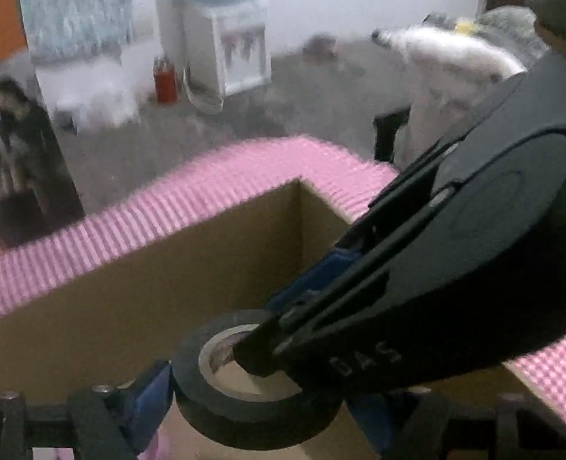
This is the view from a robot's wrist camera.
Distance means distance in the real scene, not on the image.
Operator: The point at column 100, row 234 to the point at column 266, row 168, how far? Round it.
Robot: approx. 20 centimetres
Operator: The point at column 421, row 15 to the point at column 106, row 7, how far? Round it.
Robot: approx. 186 centimetres
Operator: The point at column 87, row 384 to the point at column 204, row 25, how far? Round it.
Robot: approx. 158 centimetres
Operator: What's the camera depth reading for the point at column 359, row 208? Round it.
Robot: approx. 43 centimetres
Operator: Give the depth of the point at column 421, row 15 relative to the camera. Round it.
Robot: approx. 237 centimetres
